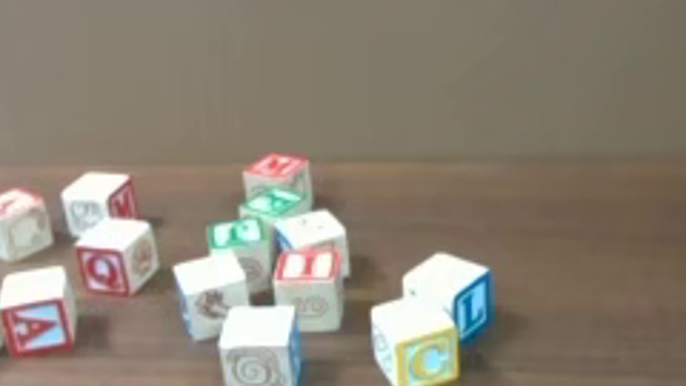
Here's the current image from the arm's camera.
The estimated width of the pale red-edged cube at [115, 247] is 40 millimetres.
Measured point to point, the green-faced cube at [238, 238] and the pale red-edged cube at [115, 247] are 66 millimetres apart.
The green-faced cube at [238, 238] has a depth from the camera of 485 millimetres.
